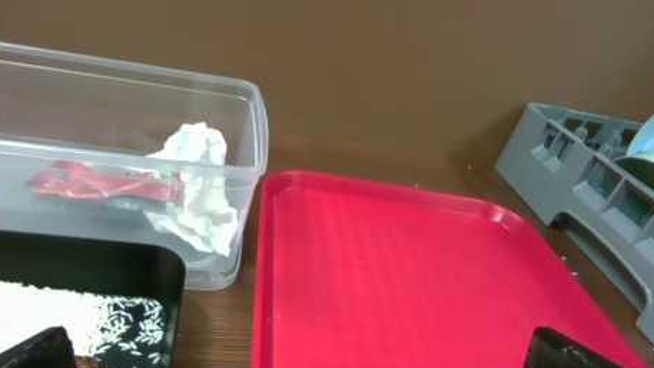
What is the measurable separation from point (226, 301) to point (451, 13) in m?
0.45

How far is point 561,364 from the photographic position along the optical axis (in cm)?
8.5

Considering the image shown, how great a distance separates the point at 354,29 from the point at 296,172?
0.21 metres

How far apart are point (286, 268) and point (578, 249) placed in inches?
13.71

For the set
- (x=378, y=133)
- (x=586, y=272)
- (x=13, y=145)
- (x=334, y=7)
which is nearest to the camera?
(x=13, y=145)

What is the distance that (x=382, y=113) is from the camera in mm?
641

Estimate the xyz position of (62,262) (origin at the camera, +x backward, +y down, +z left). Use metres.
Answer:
(-0.298, 0.052, 0.176)

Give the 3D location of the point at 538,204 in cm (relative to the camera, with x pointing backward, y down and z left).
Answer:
(-59.0, 2.5, -26.3)

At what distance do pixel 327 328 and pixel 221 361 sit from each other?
81 millimetres

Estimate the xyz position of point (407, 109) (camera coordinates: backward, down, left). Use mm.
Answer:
(-643, -102, -109)

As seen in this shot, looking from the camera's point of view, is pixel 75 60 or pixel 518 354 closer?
pixel 518 354

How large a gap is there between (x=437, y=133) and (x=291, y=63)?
23.3 cm

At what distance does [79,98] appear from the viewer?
0.43 m

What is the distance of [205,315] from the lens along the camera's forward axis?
319 millimetres

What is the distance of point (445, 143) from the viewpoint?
681 millimetres

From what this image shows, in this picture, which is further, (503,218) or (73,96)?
(503,218)

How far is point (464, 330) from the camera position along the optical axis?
36.7 centimetres

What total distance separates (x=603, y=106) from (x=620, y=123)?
0.03 m

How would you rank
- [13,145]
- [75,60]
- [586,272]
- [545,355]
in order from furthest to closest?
[586,272], [75,60], [13,145], [545,355]

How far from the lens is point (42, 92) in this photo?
41.6cm

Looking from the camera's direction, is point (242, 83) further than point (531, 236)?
No

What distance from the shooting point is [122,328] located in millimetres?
290

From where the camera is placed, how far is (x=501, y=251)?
48.5 cm
